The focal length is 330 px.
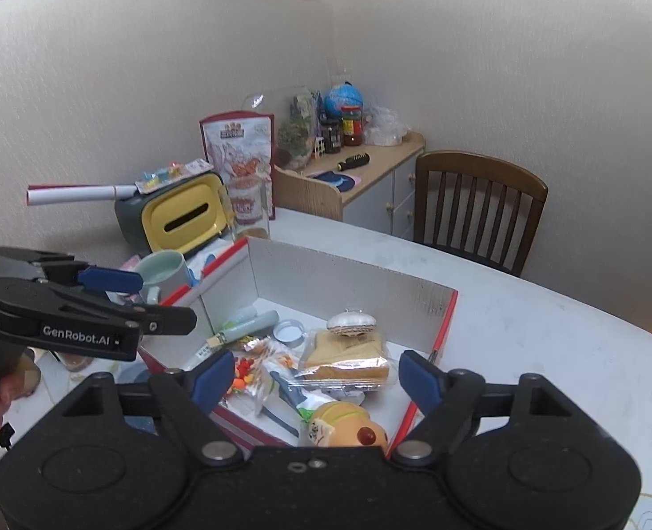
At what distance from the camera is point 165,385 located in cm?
7.8

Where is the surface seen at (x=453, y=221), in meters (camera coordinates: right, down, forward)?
(0.453, -0.157, 1.109)

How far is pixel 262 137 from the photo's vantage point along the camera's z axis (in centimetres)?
61.0

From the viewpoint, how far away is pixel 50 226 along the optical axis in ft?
1.549

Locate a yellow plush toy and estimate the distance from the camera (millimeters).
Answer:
(347, 428), 203 millimeters

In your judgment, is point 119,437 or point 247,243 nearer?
point 119,437

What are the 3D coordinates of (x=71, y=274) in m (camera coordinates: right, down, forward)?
(-0.180, 0.005, 0.183)

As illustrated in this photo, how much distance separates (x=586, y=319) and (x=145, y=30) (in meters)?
0.990

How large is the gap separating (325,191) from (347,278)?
336mm

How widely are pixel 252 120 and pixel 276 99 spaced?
0.233 metres

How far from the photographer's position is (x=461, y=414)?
0.069 meters

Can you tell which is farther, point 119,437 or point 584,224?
point 584,224

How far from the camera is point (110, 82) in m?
0.486

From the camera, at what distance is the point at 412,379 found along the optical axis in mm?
115

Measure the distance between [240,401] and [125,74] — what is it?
2.155ft

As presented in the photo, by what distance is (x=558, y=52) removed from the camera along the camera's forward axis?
653mm

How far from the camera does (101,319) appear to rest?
129 mm

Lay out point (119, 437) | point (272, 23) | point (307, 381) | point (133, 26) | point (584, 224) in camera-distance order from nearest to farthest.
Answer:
point (119, 437), point (307, 381), point (133, 26), point (272, 23), point (584, 224)
